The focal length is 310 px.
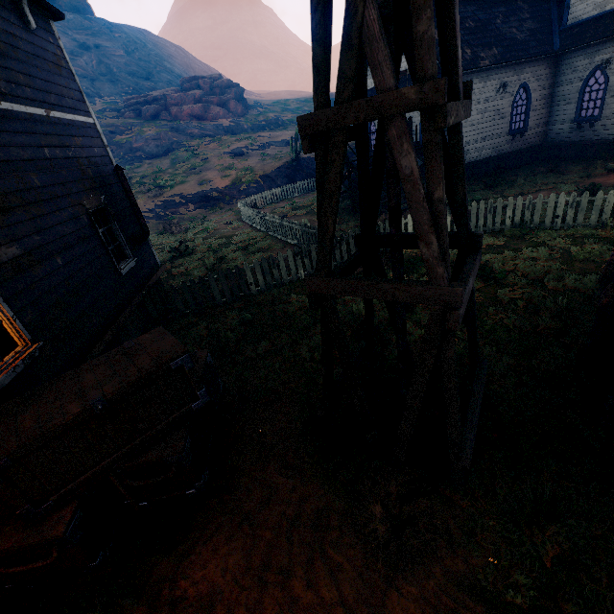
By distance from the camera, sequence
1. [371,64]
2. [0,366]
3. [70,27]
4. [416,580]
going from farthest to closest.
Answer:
[70,27]
[0,366]
[416,580]
[371,64]

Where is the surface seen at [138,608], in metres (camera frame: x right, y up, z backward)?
(-1.50, -2.69, -2.74)

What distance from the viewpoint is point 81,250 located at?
607 cm

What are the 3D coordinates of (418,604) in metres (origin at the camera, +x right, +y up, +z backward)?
(0.97, -2.59, -2.67)

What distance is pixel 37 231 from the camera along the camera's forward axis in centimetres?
511

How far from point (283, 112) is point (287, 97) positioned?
999 inches

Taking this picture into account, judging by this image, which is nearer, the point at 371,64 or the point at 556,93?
the point at 371,64

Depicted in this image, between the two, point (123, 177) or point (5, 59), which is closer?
point (5, 59)

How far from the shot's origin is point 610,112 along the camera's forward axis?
14.0m

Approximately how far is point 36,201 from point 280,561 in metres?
6.49

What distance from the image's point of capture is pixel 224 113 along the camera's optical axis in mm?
44062

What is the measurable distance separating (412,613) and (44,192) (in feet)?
25.6

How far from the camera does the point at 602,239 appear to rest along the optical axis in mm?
7574

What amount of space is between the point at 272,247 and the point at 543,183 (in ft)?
39.6

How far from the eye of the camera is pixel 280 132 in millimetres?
38938

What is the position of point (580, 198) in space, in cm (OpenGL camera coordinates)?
(744, 296, -834)

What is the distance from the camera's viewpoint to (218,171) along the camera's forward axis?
28.2m

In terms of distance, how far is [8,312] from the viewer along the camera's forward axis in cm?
420

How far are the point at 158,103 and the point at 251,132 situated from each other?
1296 cm

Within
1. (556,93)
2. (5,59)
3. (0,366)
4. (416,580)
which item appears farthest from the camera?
(556,93)

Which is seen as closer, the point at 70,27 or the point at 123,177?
the point at 123,177

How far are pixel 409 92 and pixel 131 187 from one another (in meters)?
32.6

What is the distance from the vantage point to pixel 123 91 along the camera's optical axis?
1989 inches
